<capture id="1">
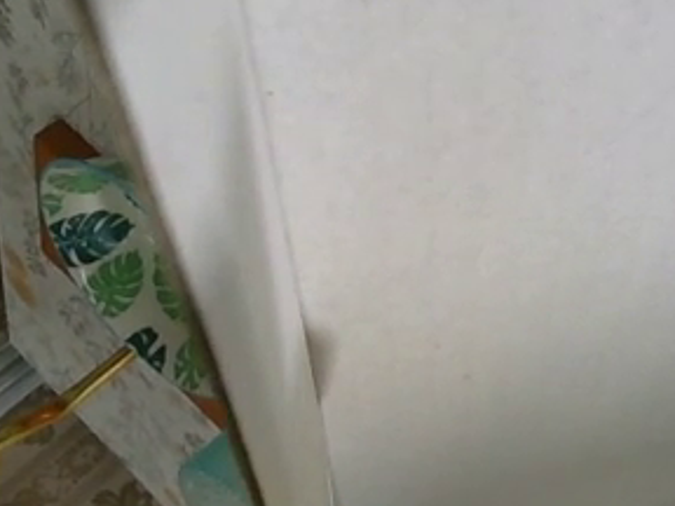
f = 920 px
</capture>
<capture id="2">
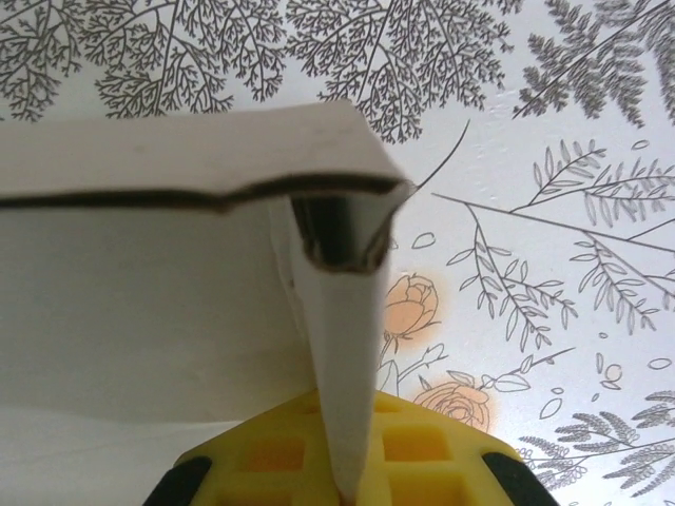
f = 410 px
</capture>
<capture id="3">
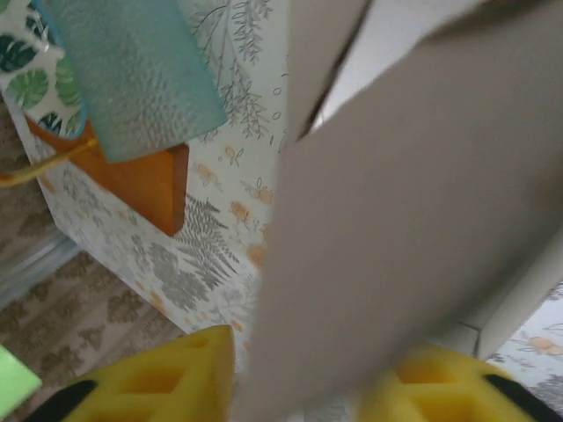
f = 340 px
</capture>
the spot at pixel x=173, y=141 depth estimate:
7.1 inches
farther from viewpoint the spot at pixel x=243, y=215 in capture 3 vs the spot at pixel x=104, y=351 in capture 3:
the spot at pixel x=104, y=351 in capture 3
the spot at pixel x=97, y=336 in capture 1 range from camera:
25.6 inches
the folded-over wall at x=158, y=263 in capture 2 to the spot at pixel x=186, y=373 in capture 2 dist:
1.2 inches
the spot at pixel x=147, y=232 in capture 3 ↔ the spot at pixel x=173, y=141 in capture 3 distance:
11.0 inches
